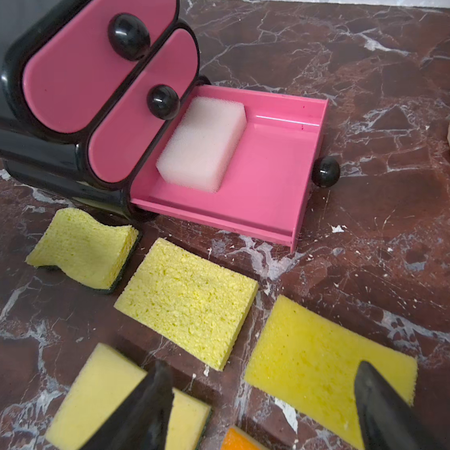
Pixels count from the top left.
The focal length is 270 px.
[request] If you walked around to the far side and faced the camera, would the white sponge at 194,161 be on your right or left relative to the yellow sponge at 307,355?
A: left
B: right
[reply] B: right
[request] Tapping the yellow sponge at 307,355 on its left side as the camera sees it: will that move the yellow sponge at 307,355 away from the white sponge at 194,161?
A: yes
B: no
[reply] A: yes
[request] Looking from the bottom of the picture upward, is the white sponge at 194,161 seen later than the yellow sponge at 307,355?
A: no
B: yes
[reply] B: yes
